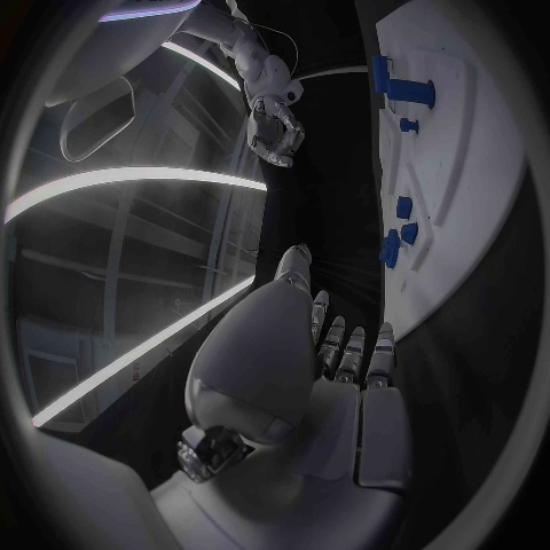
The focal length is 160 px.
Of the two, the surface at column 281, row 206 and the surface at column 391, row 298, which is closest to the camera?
surface at column 391, row 298
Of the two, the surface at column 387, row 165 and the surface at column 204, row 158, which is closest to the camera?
surface at column 387, row 165
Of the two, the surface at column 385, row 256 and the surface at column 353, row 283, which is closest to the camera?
surface at column 385, row 256
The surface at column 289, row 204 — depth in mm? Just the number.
1533
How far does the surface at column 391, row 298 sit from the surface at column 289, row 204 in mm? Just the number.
1464
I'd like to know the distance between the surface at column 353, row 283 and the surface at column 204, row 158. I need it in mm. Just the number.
2691
